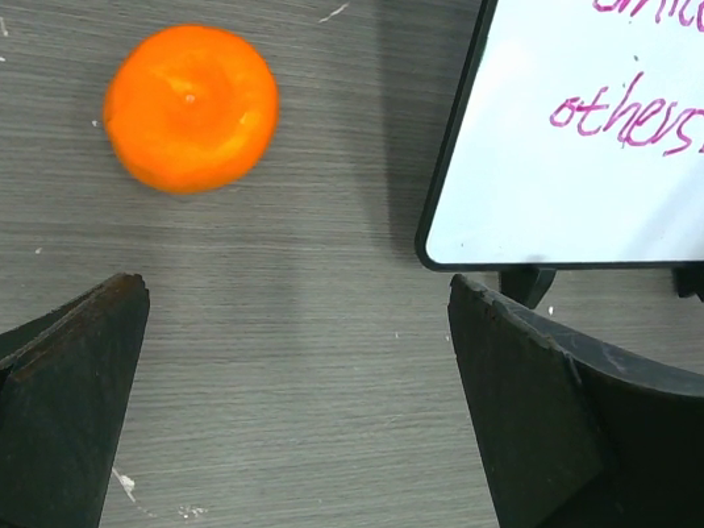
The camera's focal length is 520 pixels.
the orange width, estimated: 8.0 centimeters
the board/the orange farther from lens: the board
